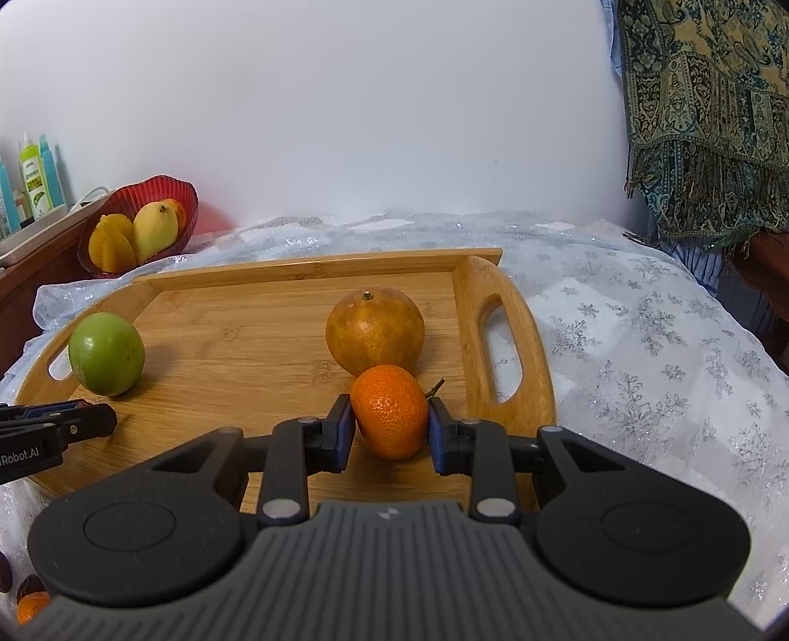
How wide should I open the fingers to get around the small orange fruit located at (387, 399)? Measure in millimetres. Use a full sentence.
A gripper closing on the small orange fruit located at (387, 399) needs an opening of about 26 millimetres.

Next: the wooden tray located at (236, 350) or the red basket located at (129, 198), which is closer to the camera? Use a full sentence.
In the comparison between the wooden tray located at (236, 350) and the red basket located at (129, 198), the closer to the camera is the wooden tray.

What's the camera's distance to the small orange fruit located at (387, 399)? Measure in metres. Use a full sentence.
The distance between the lens and the small orange fruit located at (387, 399) is 0.126 metres.

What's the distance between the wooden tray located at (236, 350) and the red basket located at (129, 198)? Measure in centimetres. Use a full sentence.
Going straight from the wooden tray located at (236, 350) to the red basket located at (129, 198) covers 51.7 centimetres.

